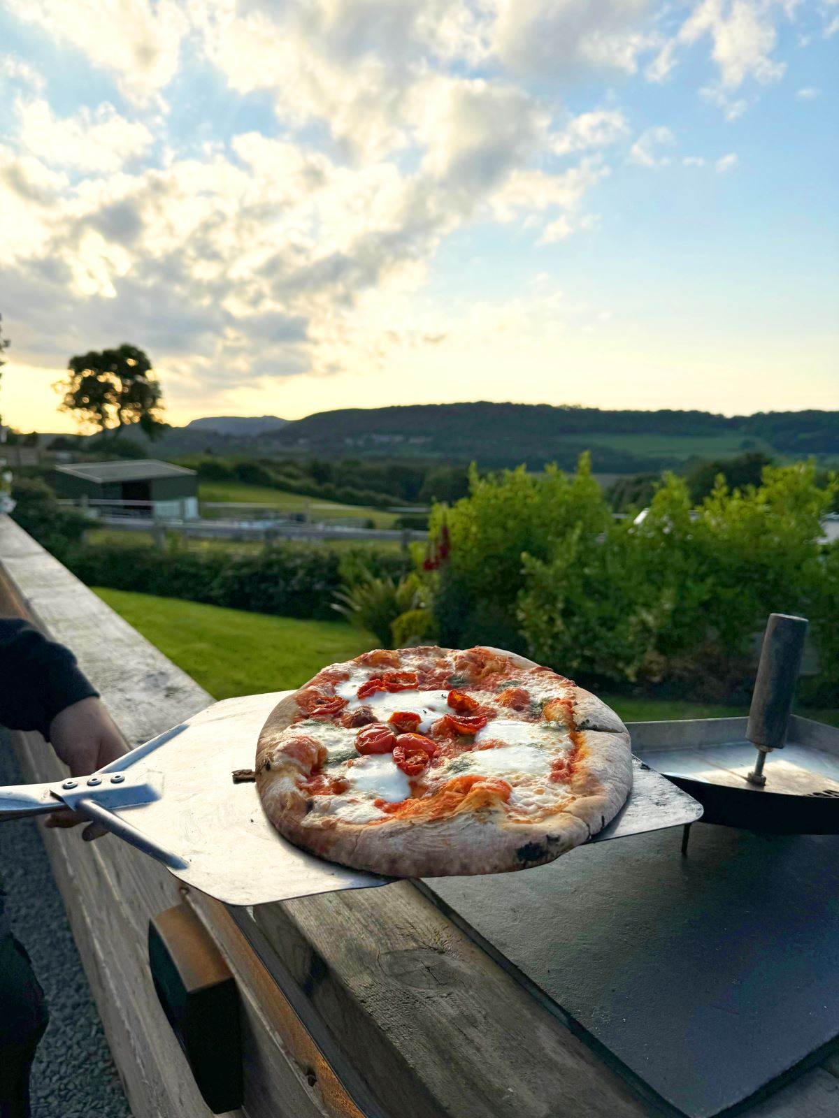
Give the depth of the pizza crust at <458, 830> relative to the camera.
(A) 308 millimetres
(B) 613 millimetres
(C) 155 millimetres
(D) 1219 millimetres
(B)
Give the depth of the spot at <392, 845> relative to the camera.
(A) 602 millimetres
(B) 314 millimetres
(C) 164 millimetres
(A)
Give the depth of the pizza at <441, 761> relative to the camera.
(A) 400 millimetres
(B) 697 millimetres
(B)
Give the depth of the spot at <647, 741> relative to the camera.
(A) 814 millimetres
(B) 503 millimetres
(A)
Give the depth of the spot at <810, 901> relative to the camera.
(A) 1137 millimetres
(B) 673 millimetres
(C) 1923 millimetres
(B)
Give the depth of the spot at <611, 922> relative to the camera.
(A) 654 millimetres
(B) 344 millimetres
(A)
